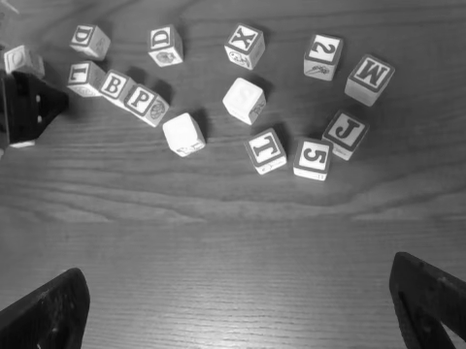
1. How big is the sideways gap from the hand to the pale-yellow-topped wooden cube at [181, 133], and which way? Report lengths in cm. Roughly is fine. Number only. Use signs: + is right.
-5
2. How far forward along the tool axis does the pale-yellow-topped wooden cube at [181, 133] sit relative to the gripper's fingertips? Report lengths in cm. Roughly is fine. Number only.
23
